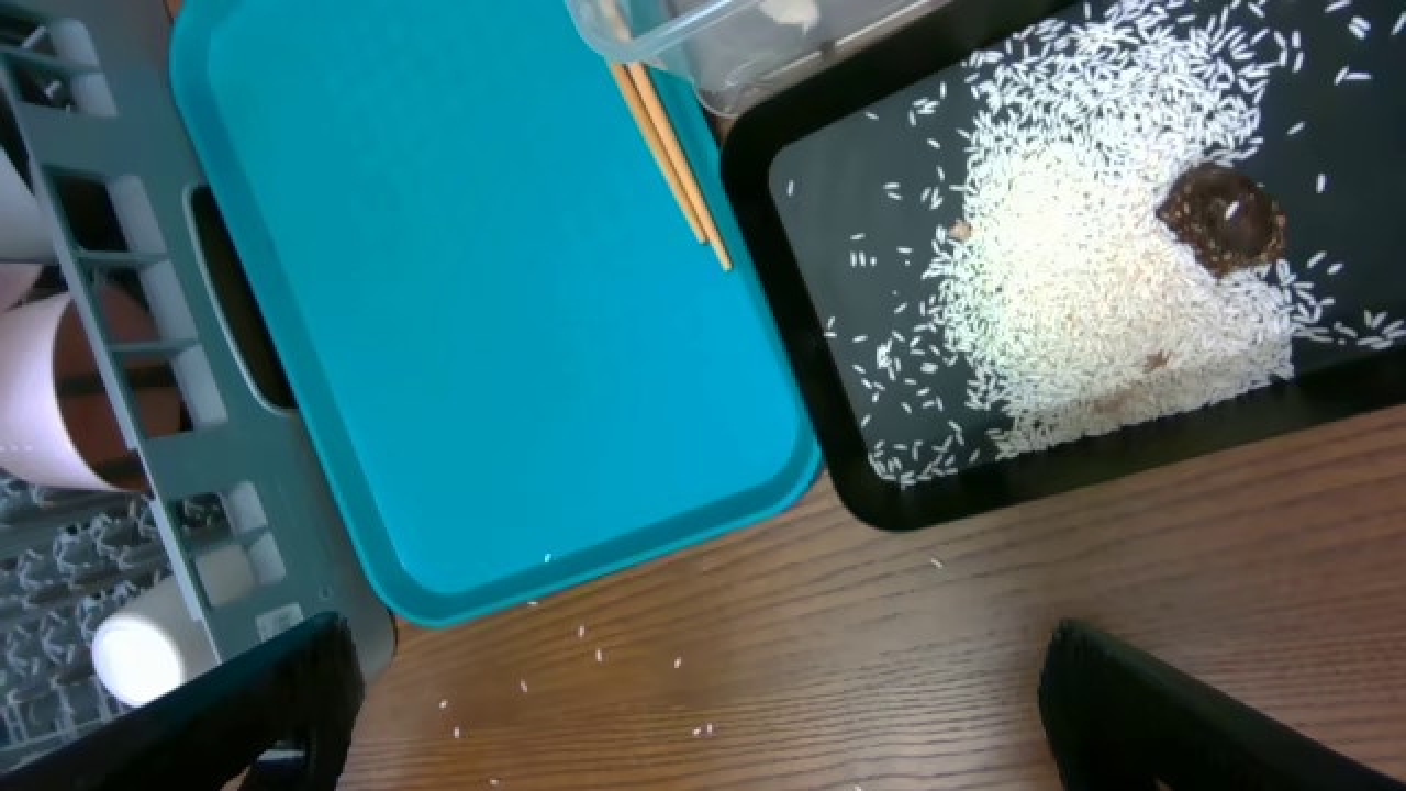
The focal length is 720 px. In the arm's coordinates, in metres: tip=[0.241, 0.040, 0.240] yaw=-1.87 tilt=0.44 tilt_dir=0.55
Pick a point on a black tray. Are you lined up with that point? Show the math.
Black tray: pixel (1349, 383)
Where the gripper would land: (880, 399)
Gap right in the picture ≈ 0.167 m
Gap up in the picture ≈ 0.018 m
Picture right, in the arm's axes = (cos(yaw), sin(yaw)) = (cos(-1.87), sin(-1.87)) = (-0.295, -0.956)
Picture up, in the arm's axes = (-sin(yaw), cos(yaw)) = (0.956, -0.295)
Move = gap right × picture right + gap up × picture up = 0.167 × (-0.295, -0.956) + 0.018 × (0.956, -0.295) = (-0.032, -0.165) m
New position = tip + move = (0.241, 0.040) + (-0.032, -0.165) = (0.209, -0.125) m
Distance to move = √((-0.032)² + (-0.165)²) = 0.168 m
Lined up (within 0.02 m)? 0.168 ≥ 0.02, so no
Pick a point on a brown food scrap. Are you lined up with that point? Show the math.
Brown food scrap: pixel (1222, 216)
Where the gripper would land: (880, 399)
Gap right in the picture ≈ 0.120 m
Gap up in the picture ≈ 0.077 m
Picture right, in the arm's axes = (cos(yaw), sin(yaw)) = (cos(-1.87), sin(-1.87)) = (-0.295, -0.956)
Picture up, in the arm's axes = (-sin(yaw), cos(yaw)) = (0.956, -0.295)
Move = gap right × picture right + gap up × picture up = 0.120 × (-0.295, -0.956) + 0.077 × (0.956, -0.295) = (0.038, -0.137) m
New position = tip + move = (0.241, 0.040) + (0.038, -0.137) = (0.279, -0.097) m
Distance to move = √(0.038² + (-0.137)²) = 0.142 m
Lined up (within 0.02 m)? 0.142 ≥ 0.02, so no
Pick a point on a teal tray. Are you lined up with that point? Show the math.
Teal tray: pixel (534, 359)
Where the gripper would land: (880, 399)
Gap right in the picture ≈ -0.184 m
Gap up in the picture ≈ 0.010 m
Picture right, in the arm's axes = (cos(yaw), sin(yaw)) = (cos(-1.87), sin(-1.87)) = (-0.295, -0.956)
Picture up, in the arm's axes = (-sin(yaw), cos(yaw)) = (0.956, -0.295)
Move = gap right × picture right + gap up × picture up = -0.184 × (-0.295, -0.956) + 0.010 × (0.956, -0.295) = (0.064, 0.173) m
New position = tip + move = (0.241, 0.040) + (0.064, 0.173) = (0.305, 0.213) m
Distance to move = √(0.064² + 0.173²) = 0.184 m
Lined up (within 0.02 m)? 0.184 ≥ 0.02, so no
